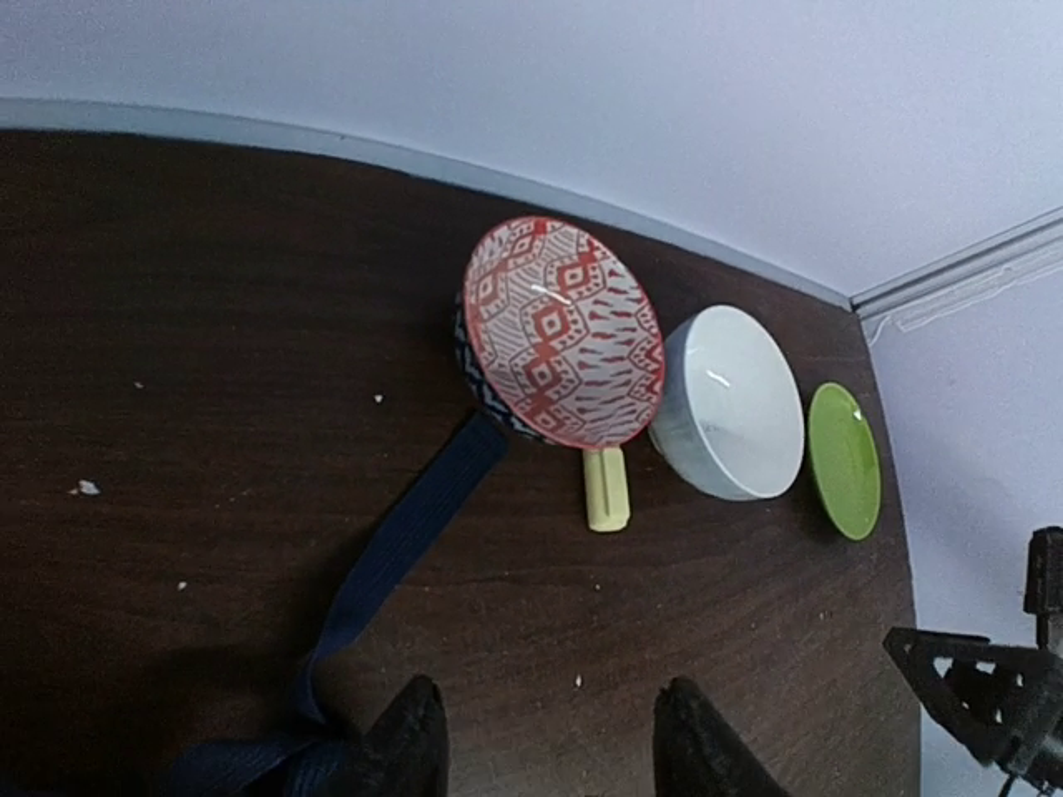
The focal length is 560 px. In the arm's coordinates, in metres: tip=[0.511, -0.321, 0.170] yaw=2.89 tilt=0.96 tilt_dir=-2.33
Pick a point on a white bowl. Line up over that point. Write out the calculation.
White bowl: at (728, 424)
Spot straight below the gripper: (342, 649)
Offset right in the picture ≈ 0.234 m
Offset up in the picture ≈ 0.145 m
Picture right, in the arm's axes = (cos(yaw), sin(yaw)) = (cos(2.89), sin(2.89)) = (-0.969, 0.249)
Picture up, in the arm's axes = (-sin(yaw), cos(yaw)) = (-0.249, -0.969)
Move = offset right * picture right + offset up * picture up = 0.234 * (-0.969, 0.249) + 0.145 * (-0.249, -0.969) = (-0.263, -0.082) m
Target = tip + move = (0.511, -0.321) + (-0.263, -0.082) = (0.248, -0.403) m
Length of the move = sqrt((-0.263)^2 + (-0.082)^2) = 0.275 m
Lined up before moving (within 0.02 m)? 0.275 >= 0.02, so no
